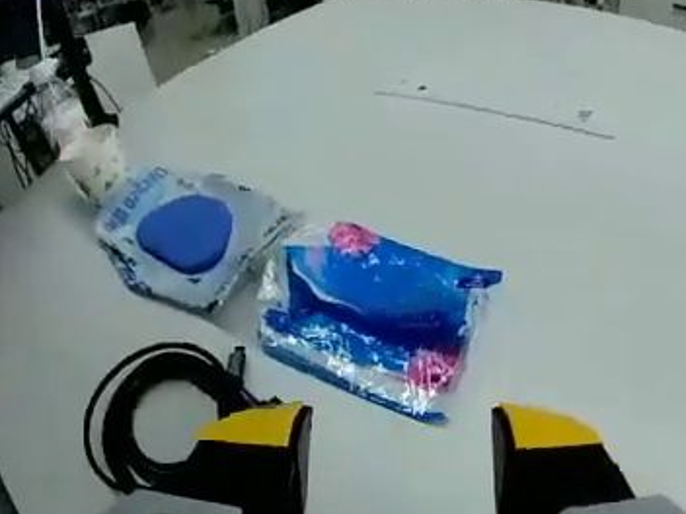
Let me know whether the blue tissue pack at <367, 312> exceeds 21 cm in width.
no
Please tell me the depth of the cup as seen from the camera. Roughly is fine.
The distance from the camera to the cup is 33 cm.
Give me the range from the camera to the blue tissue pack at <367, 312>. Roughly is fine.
The blue tissue pack at <367, 312> lies at roughly 24 cm from the camera.
